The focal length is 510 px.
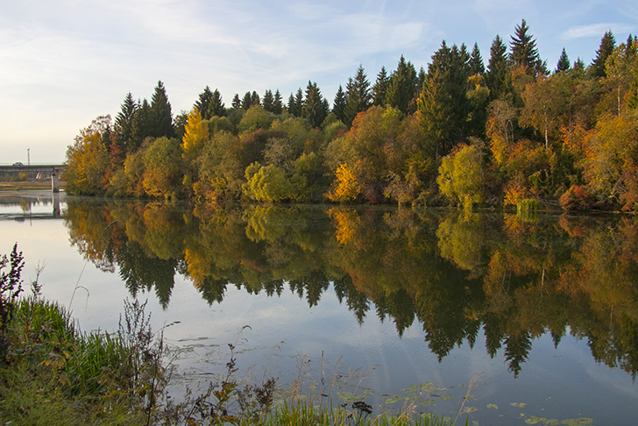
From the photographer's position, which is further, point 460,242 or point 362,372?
point 460,242

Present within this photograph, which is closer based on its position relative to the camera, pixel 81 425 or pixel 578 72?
pixel 81 425

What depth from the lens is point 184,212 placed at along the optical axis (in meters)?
44.0

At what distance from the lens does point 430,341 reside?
9.58 meters

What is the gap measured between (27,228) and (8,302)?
97.4ft

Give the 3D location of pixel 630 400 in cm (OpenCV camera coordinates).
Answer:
(431, 259, 700)

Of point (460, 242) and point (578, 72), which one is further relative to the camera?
point (578, 72)

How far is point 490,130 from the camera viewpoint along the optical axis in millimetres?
44649

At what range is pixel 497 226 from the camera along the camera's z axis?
1174 inches

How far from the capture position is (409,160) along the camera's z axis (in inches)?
1874

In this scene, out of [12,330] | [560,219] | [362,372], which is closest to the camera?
[12,330]

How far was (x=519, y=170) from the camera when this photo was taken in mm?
41743

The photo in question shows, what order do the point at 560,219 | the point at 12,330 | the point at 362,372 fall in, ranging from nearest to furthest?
the point at 12,330
the point at 362,372
the point at 560,219

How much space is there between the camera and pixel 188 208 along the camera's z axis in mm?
50168

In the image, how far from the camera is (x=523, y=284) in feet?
47.4

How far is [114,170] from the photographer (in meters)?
77.6

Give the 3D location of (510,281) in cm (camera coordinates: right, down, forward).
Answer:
(554, 200, 1479)

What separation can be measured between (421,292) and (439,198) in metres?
33.7

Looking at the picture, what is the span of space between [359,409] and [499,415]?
227 cm

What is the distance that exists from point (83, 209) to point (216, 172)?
51.7ft

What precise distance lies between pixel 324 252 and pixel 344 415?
1501cm

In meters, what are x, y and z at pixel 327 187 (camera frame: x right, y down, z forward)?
(0.89, -2.75, 55.25)

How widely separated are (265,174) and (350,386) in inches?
1823
